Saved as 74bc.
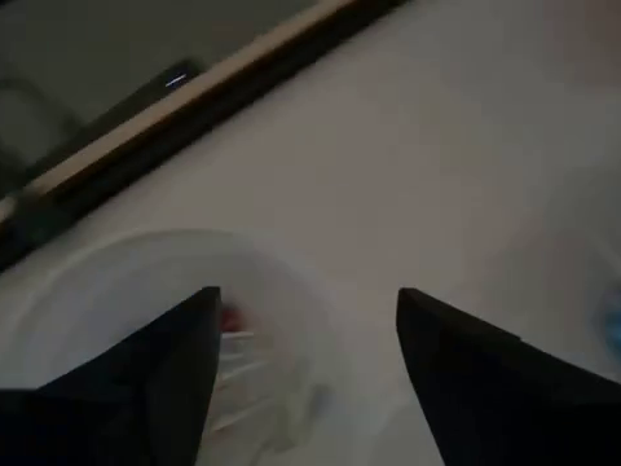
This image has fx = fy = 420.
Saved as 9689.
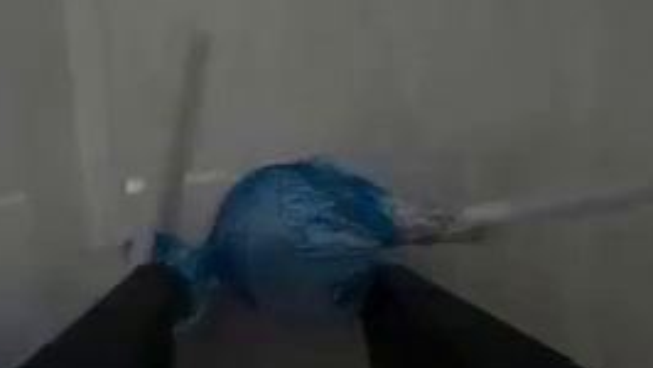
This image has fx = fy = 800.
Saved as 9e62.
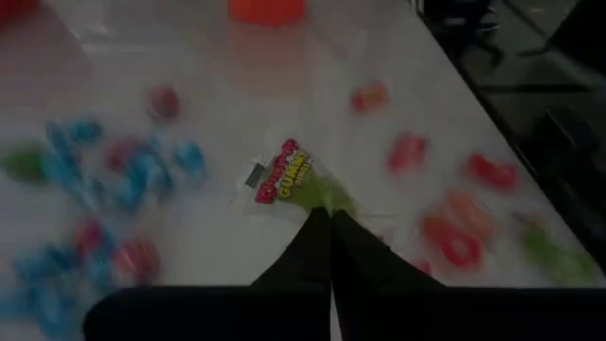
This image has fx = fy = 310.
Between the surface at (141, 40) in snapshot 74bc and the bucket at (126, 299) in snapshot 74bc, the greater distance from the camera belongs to the surface at (141, 40) in snapshot 74bc.
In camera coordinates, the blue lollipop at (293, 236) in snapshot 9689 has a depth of 106 mm.
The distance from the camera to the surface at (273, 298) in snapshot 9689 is 107 mm.
